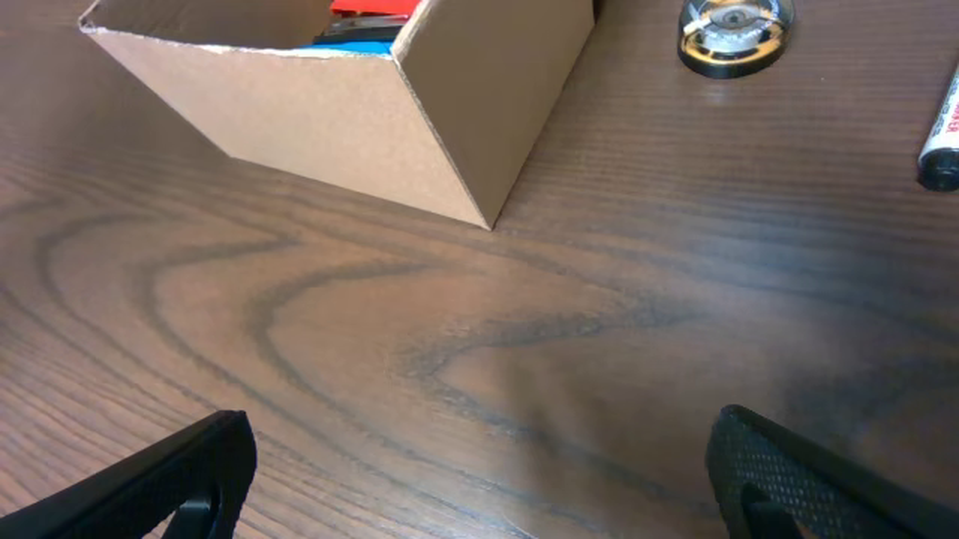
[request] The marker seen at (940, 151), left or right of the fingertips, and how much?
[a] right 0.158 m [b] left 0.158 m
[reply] a
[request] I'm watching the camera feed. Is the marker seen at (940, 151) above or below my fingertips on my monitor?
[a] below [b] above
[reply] b
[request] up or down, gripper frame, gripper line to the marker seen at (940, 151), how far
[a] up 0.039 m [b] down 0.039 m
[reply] a
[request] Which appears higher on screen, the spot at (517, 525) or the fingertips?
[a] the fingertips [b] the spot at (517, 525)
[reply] a
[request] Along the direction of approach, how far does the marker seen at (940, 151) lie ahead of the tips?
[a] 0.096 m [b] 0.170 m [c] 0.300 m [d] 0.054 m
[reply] a
